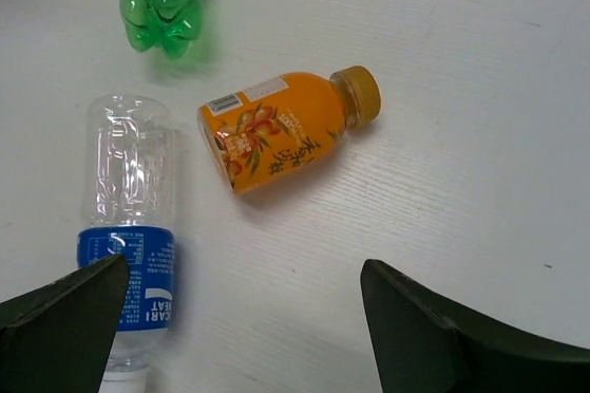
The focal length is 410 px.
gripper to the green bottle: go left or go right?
left
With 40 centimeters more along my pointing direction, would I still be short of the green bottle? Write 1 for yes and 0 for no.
0
